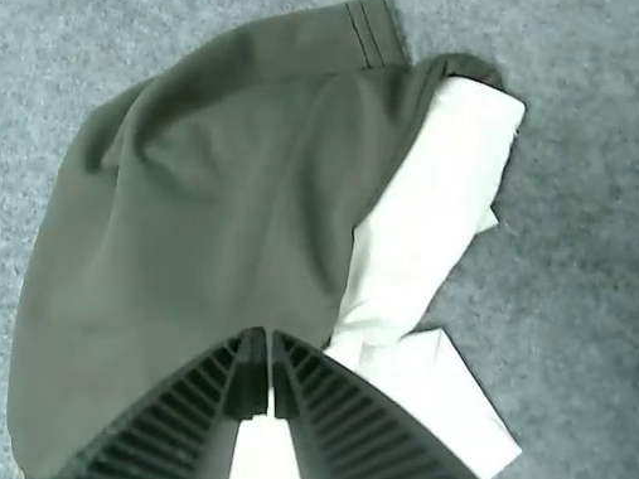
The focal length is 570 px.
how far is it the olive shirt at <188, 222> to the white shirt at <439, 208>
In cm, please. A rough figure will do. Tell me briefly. Best guess: 12 cm.
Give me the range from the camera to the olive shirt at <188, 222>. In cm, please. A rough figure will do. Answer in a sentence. The camera is 25 cm from the olive shirt at <188, 222>.
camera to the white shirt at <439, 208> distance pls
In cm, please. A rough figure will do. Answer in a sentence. I'd estimate 27 cm.
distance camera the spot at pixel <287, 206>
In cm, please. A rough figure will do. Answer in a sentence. It's roughly 25 cm from the lens.
